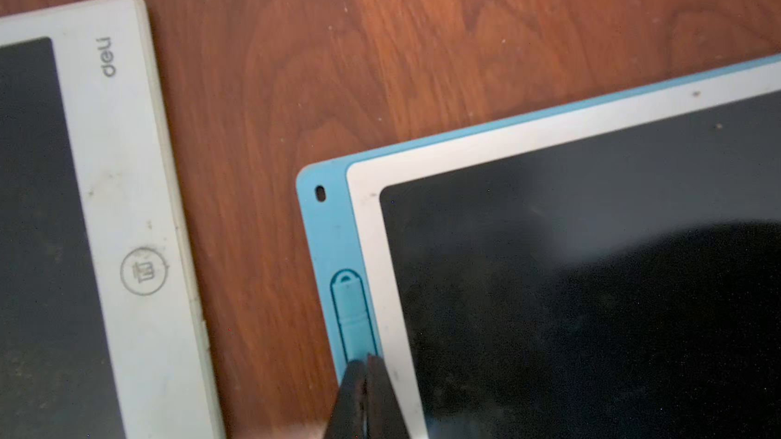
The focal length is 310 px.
How far left or right of the fingertips is the white-framed tablet seen at 694,153?
=> 10.6 cm to the right or so.
How far does the arm still need to advance before the fingertips are even with the white-framed tablet seen at 694,153?
=> The white-framed tablet seen at 694,153: 3.3 cm.
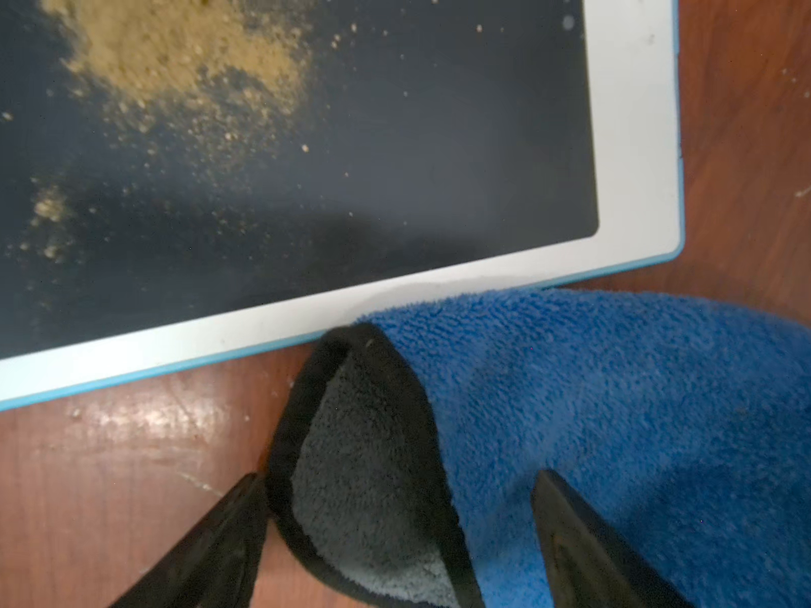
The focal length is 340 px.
How far left or right of the fingertips is the blue cloth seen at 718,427?
=> 9.0 cm to the right or so.
How far does the arm still need to advance before the fingertips are even with the tablet?
=> The tablet: 2.3 cm.
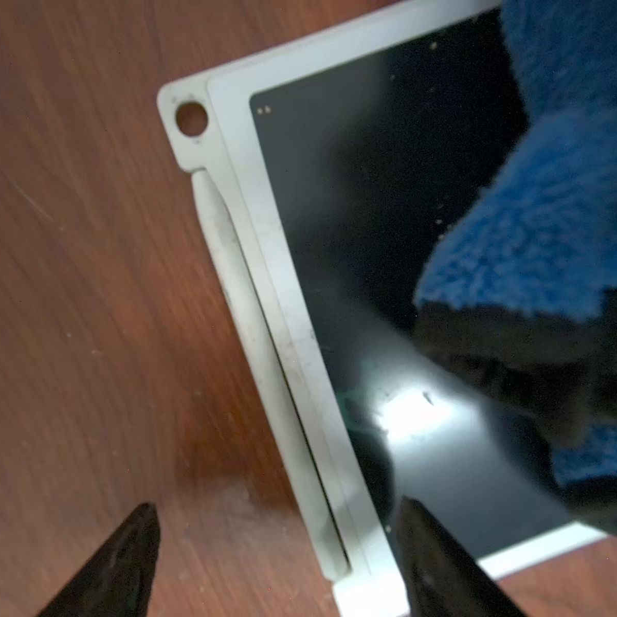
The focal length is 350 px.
How far left or right of the fingertips is the tablet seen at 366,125?
=> 2.2 cm to the right or so.
How far does the arm still need to advance before the fingertips are even with the tablet?
=> The tablet: 4.0 cm.
